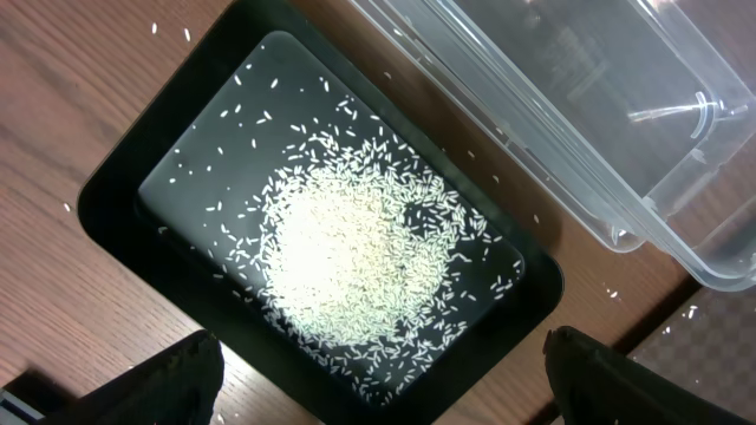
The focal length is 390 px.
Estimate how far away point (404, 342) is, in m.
0.294
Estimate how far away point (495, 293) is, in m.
0.288
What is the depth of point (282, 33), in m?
0.251
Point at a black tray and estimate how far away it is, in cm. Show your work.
Position in the image: (122, 223)
Edge pixels: (160, 92), (467, 388)
Apparent size = sqrt((467 - 160)^2 + (388 - 92)^2) = 426 px
Physical size: about 27.9 cm
Depth = focal length * physical size / apparent size = 390 * 27.9 / 426 = 25.5 cm
